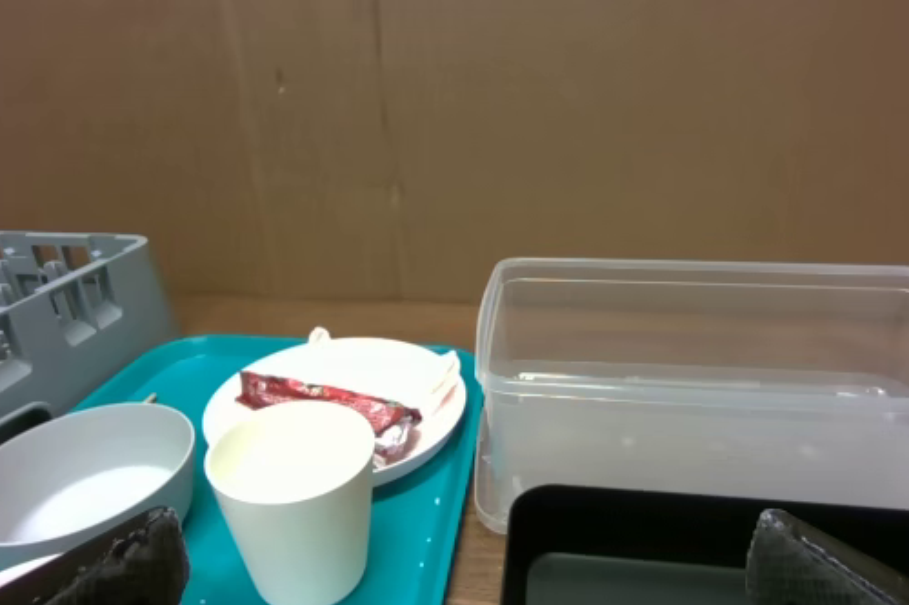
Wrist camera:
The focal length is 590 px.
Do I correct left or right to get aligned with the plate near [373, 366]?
Left
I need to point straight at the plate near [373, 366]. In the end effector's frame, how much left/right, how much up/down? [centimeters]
Left: 7.6 centimeters and down: 16.1 centimeters
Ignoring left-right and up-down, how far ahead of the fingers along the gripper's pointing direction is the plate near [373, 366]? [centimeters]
About 35.5 centimeters
